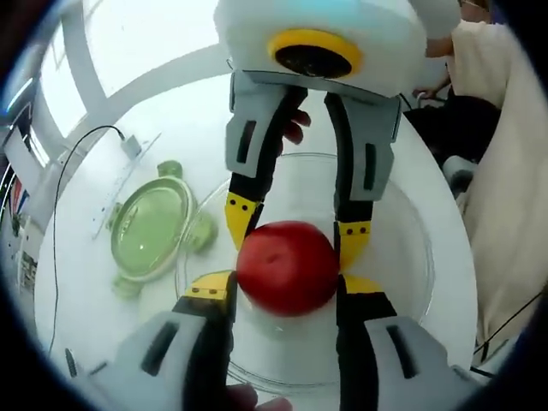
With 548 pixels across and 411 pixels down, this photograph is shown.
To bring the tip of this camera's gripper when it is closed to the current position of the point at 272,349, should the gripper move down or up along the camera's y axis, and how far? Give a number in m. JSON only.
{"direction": "down", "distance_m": 0.076}

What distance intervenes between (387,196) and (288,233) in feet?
0.466

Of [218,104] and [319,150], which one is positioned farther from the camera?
[218,104]

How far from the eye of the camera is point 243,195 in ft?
0.400

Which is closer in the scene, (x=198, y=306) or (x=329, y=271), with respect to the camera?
(x=198, y=306)

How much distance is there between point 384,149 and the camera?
3.47 inches

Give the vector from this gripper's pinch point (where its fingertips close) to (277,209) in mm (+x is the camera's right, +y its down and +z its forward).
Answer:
(1, -37, 70)

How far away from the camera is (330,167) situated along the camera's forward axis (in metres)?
0.223

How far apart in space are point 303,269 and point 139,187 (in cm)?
28.4

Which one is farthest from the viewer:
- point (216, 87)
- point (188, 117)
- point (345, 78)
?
point (216, 87)

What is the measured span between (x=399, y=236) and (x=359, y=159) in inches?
4.68

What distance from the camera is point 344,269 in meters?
0.125

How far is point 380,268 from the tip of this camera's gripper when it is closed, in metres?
0.100

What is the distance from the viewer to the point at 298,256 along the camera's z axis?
10.2 cm

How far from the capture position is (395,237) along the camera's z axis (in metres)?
0.156

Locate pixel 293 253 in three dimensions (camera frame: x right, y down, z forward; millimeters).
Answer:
(8, 34, 104)

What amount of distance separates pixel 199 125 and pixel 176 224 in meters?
0.241

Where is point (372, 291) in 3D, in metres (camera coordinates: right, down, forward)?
(0.050, 0.051, 0.078)

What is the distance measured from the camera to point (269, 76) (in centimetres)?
7.4

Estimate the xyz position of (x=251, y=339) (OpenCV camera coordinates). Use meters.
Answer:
(-0.024, 0.121, 0.116)

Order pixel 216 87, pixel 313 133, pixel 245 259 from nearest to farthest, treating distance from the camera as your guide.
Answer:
1. pixel 245 259
2. pixel 313 133
3. pixel 216 87

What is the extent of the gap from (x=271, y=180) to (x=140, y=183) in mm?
272

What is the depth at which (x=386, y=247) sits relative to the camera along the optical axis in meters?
0.152

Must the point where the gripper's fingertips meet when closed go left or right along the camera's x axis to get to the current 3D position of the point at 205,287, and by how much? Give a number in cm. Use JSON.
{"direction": "left", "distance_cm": 3.7}

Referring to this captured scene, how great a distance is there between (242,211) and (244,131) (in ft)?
0.179

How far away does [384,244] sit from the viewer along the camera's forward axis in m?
0.154

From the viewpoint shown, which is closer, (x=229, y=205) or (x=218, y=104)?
(x=229, y=205)
